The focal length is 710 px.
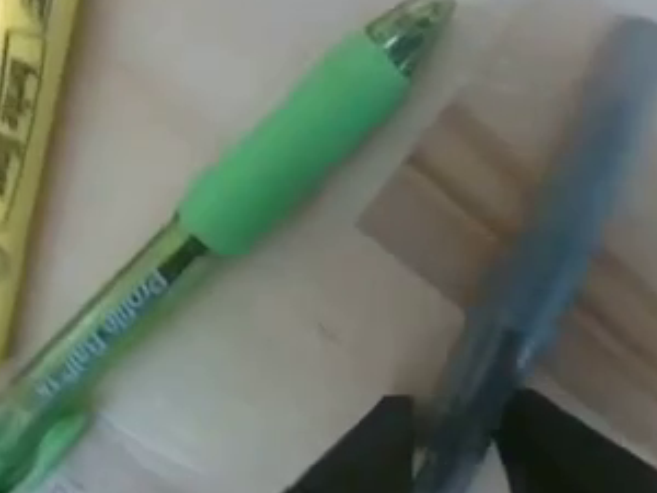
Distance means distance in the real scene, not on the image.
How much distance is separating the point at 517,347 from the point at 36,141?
7.4 centimetres

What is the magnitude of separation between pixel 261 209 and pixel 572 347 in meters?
0.048

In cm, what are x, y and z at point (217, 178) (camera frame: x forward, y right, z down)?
(9.9, -1.5, -0.9)

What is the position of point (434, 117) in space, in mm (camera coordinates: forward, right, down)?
(97, 15, -17)

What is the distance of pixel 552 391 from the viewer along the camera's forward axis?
0.338 feet

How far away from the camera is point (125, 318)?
0.108 m

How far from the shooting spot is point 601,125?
3.67 inches

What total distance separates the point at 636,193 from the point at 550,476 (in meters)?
0.040

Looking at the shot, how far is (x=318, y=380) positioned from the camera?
0.358 ft

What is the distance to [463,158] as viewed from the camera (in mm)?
98

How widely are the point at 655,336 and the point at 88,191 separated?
0.085 m

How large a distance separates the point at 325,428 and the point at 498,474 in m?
0.028

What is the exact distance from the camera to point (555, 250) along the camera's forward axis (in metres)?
0.097

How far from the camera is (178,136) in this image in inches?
4.09

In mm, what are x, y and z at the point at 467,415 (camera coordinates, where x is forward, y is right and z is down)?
(103, 21, 25)

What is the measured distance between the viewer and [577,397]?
102 millimetres

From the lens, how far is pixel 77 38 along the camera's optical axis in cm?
10.3

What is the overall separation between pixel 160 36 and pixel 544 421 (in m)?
0.073
